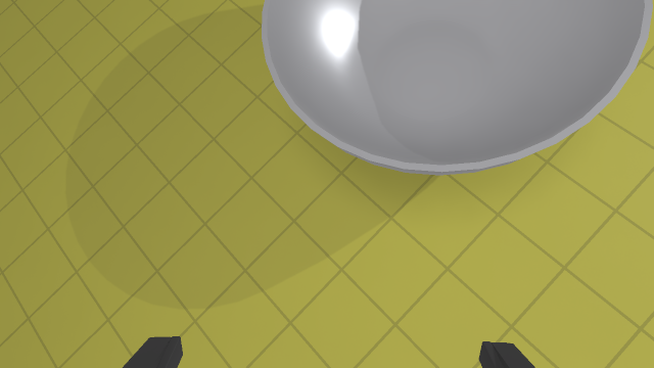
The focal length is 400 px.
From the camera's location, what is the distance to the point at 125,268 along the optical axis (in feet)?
0.830

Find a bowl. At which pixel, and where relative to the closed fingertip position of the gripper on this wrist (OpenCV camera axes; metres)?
(451, 74), offset (0.075, -0.111, 0.137)

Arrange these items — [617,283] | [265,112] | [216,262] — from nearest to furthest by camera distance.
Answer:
[617,283]
[216,262]
[265,112]

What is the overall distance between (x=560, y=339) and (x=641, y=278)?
0.050 m

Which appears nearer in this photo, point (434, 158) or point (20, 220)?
point (434, 158)

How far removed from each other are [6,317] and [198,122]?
6.94 inches

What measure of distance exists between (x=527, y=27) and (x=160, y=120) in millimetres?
244

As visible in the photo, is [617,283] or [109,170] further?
[109,170]

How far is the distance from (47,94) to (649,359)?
41.6cm

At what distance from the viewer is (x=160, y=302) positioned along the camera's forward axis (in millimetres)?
242

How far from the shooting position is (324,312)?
0.222 m

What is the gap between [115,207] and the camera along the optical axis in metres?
0.268

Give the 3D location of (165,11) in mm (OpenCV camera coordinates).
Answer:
(-126, -134, 312)

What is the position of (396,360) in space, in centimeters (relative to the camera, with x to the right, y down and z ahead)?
(3.6, 9.1, 20.8)

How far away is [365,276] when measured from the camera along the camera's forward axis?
223 millimetres

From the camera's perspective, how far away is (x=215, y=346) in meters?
0.228

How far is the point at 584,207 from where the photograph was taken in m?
0.212

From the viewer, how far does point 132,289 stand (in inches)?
9.76
